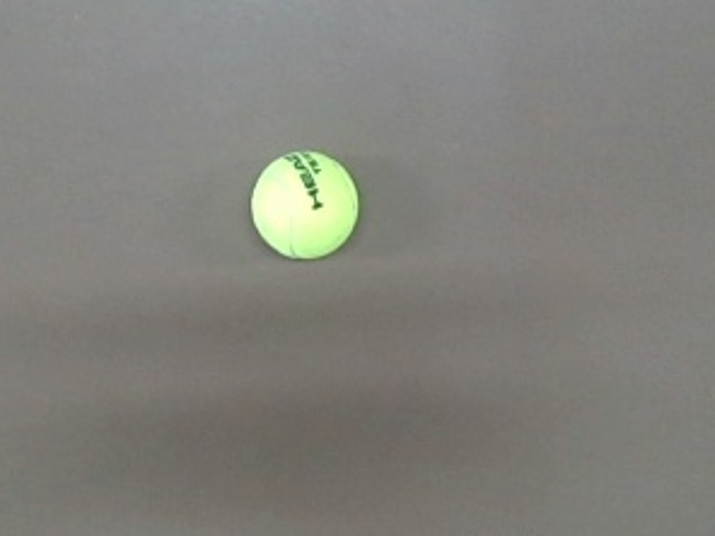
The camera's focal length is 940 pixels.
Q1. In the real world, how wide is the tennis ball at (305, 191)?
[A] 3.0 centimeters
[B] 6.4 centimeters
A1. B

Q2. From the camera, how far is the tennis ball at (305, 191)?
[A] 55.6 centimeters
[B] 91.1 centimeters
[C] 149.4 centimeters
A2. A

